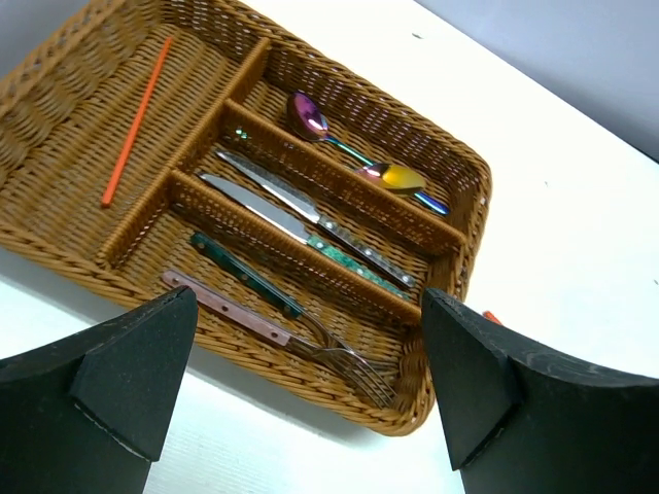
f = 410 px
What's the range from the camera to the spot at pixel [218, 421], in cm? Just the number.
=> 32.2
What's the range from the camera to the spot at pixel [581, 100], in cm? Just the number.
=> 60.9
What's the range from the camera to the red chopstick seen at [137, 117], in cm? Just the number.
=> 36.4
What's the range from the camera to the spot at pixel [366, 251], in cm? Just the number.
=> 39.4
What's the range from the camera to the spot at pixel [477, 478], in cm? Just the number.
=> 9.5
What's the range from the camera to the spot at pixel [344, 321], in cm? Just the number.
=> 37.5
